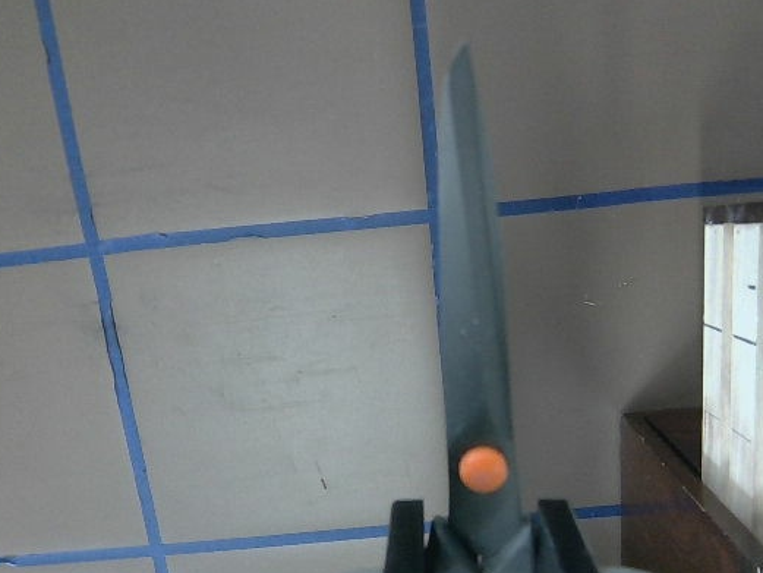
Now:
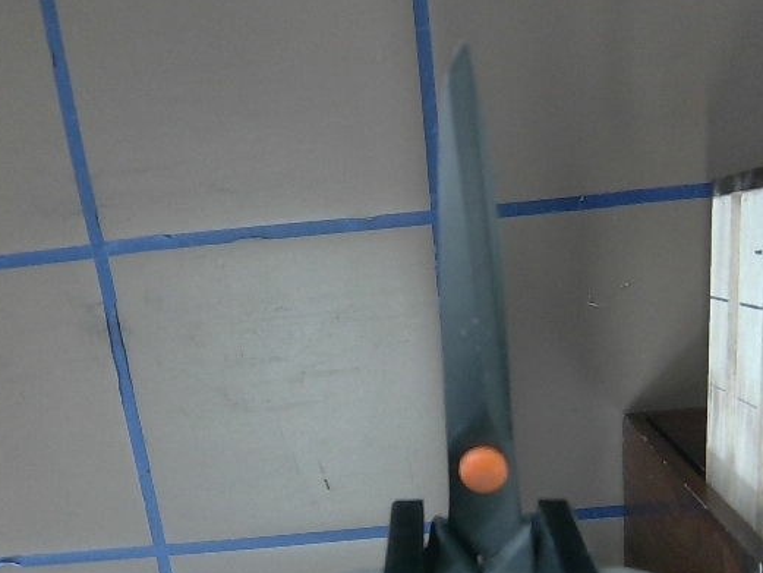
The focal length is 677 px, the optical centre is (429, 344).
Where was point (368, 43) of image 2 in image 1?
[365, 40]
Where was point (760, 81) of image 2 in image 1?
[760, 80]
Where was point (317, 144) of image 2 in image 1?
[313, 142]
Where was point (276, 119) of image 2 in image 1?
[272, 117]
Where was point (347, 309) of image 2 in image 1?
[344, 309]
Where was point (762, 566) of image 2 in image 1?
[760, 570]
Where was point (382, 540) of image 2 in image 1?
[381, 539]
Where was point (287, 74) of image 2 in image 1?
[284, 71]
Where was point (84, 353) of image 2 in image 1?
[79, 353]
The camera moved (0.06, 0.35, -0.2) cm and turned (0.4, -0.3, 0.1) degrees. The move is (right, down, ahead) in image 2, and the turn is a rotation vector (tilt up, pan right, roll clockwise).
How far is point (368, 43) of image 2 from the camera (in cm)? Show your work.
In image 1: (365, 40)
Lens distortion: small
With the camera's turn undone = (365, 40) rotated by (-0.4, 0.3, -0.1) degrees = (368, 46)
Disparity in y = 46 - 43 = 3 px, too small to triangulate
Depth ≈ 45.1 cm
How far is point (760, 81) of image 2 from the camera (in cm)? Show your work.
In image 1: (760, 80)
Lens distortion: small
With the camera's turn undone = (760, 80) rotated by (-0.4, 0.3, -0.1) degrees = (763, 84)
Disparity in x = 763 - 760 = 3 px, too small to triangulate
Depth ≈ 45.7 cm
